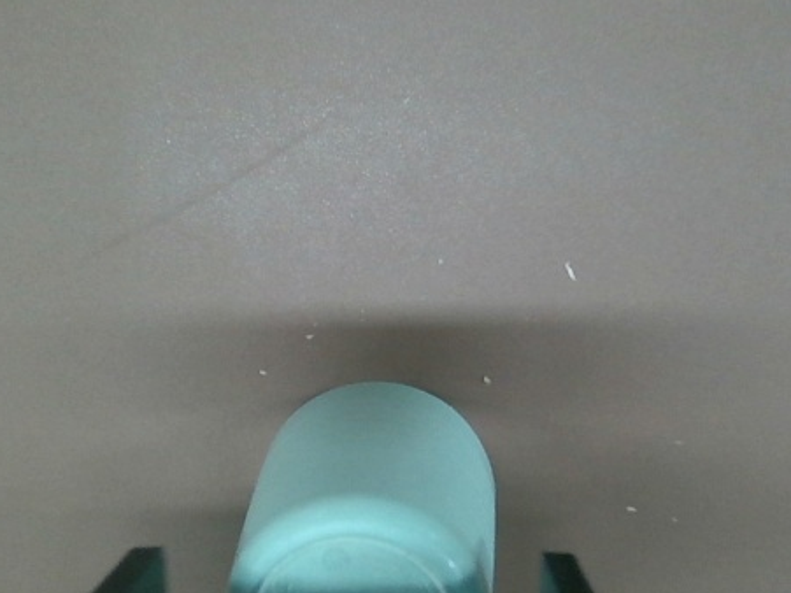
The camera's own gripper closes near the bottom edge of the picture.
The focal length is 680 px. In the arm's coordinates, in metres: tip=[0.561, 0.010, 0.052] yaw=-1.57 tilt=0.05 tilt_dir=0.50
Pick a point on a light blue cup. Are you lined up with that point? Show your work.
Light blue cup: pixel (362, 572)
Where the gripper would land: (359, 572)
Gap right in the picture ~ 0.003 m
Gap up in the picture ~ 0.013 m
Picture right, in the arm's axes = (cos(yaw), sin(yaw)) = (cos(-1.57), sin(-1.57)) = (0.001, -1.000)
Picture up, in the arm's axes = (-sin(yaw), cos(yaw)) = (1.000, 0.001)
Move = gap right * picture right + gap up * picture up = 0.003 * (0.001, -1.000) + 0.013 * (1.000, 0.001) = (0.013, -0.003) m
New position = tip + move = (0.561, 0.010) + (0.013, -0.003) = (0.574, 0.007) m
Distance to move = sqrt(0.013**2 + (-0.003)**2) = 0.013 m
Lined up (within 0.02 m)? 0.013 < 0.02, so yes
